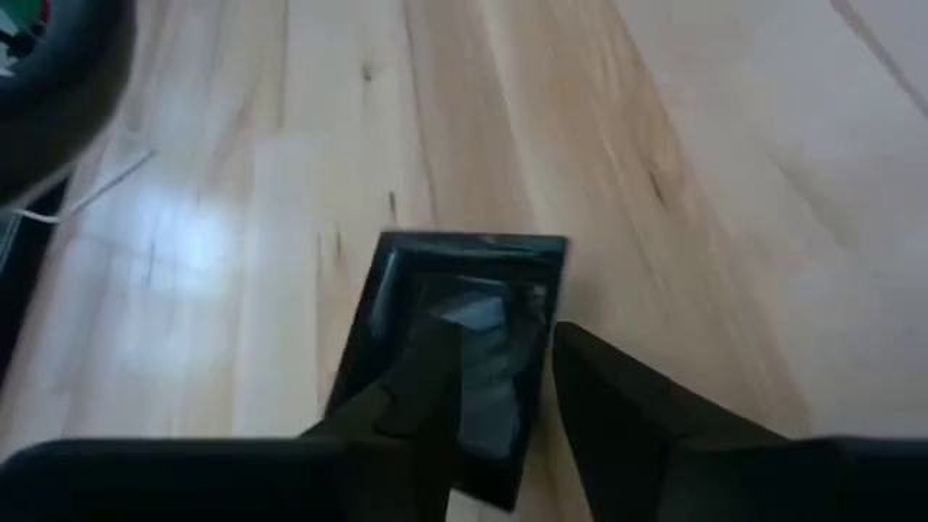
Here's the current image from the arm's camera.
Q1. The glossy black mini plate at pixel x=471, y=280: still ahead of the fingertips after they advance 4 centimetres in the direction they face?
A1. no

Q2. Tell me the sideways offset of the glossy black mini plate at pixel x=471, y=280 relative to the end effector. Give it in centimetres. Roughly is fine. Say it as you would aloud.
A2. one centimetre to the left

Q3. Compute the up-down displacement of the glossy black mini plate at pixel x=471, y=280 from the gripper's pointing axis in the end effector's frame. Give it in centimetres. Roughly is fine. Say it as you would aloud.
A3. one centimetre up

